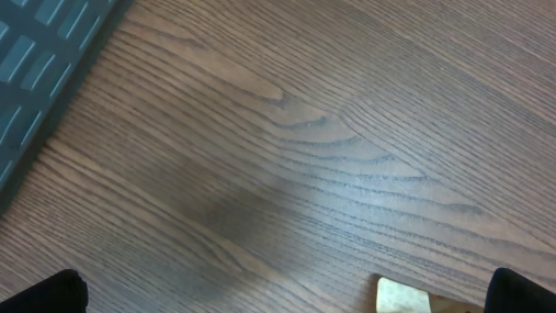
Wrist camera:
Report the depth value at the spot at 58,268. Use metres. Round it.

about 0.27 m

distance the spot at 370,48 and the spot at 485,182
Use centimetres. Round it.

about 15 cm

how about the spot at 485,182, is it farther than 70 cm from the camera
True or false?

false

